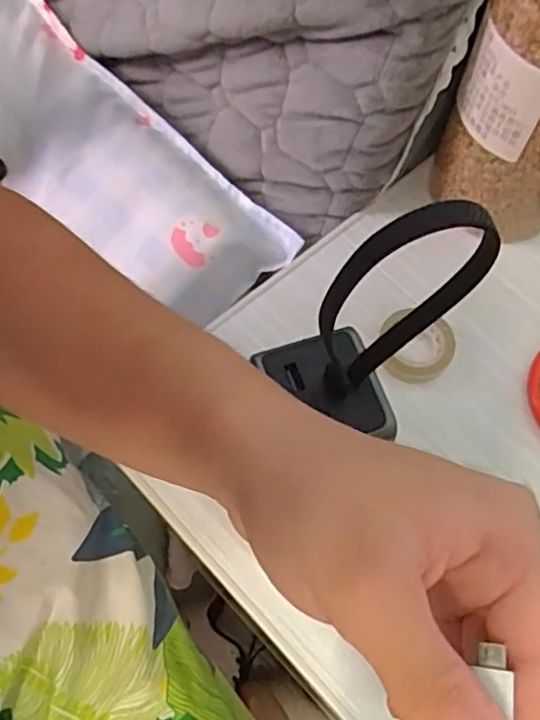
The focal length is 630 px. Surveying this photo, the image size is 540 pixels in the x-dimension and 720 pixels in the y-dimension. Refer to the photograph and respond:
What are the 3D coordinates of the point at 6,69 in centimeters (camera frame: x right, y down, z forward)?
(-21.3, -23.1, 54.8)

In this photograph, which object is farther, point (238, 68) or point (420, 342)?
point (238, 68)

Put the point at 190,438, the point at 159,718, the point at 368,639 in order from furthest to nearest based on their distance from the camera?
the point at 159,718 → the point at 190,438 → the point at 368,639

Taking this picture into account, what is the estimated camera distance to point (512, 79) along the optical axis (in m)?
0.350

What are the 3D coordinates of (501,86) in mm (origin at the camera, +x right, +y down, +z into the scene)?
(127, -146, 358)

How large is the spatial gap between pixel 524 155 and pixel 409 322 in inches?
8.41

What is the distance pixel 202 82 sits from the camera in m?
0.509

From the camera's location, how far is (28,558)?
14.87 inches

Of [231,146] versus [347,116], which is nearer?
[347,116]

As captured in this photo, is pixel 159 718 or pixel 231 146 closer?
pixel 159 718

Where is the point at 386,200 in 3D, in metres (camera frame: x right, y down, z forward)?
(0.084, -0.110, 0.462)

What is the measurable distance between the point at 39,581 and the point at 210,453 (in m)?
0.238

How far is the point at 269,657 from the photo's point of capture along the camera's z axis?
0.838m

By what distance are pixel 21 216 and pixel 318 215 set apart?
237 millimetres

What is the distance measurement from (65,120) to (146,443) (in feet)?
1.257

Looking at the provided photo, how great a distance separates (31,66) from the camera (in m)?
0.550

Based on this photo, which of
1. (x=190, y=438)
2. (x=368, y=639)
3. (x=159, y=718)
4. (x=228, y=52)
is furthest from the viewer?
(x=228, y=52)

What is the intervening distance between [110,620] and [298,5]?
0.388 meters

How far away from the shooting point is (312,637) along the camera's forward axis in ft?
1.062

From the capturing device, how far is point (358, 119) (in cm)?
40.8

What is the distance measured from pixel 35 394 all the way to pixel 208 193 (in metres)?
0.284

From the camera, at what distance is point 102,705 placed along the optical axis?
372 millimetres

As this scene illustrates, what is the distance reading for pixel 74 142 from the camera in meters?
0.505
